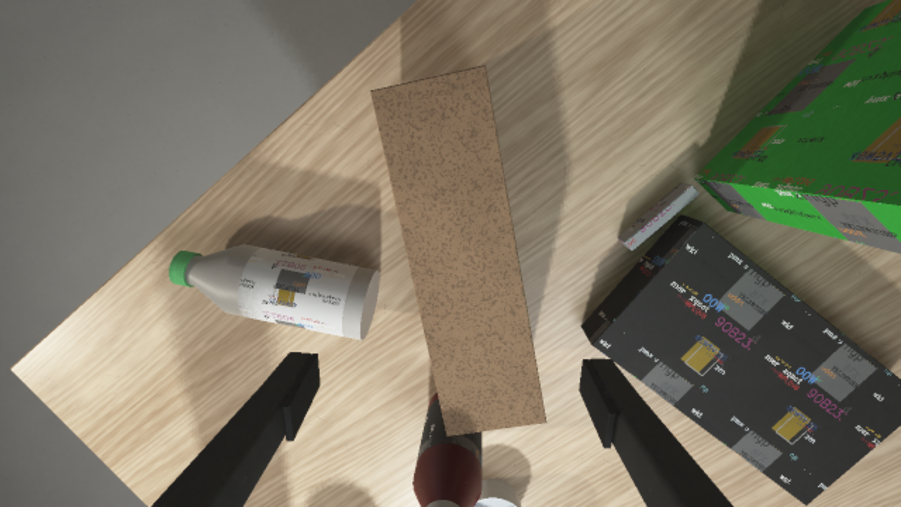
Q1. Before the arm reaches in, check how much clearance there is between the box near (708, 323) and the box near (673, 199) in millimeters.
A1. 11 mm

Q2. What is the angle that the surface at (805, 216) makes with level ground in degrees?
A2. 90 deg

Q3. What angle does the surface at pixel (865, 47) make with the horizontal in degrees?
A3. 90 deg

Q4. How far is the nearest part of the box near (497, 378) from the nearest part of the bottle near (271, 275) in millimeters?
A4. 46 mm

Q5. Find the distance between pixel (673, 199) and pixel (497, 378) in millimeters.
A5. 203 mm

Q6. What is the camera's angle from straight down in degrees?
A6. 13 deg

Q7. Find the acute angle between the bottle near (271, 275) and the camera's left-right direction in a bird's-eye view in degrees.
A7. 10 deg

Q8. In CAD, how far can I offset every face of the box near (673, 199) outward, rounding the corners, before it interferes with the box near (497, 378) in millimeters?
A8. 90 mm

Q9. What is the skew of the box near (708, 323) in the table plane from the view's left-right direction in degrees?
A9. 37 deg

